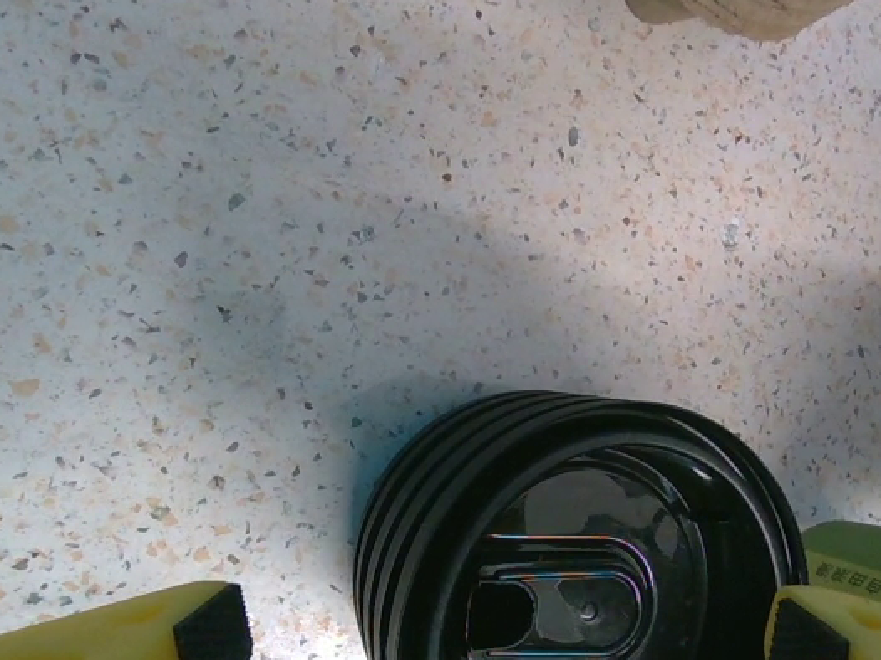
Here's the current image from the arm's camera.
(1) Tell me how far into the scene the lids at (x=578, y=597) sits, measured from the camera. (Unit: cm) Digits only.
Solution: 14
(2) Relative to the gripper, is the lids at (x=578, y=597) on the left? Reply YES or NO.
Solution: NO.
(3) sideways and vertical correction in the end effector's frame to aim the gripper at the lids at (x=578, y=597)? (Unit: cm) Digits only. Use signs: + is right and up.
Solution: (2, -3)
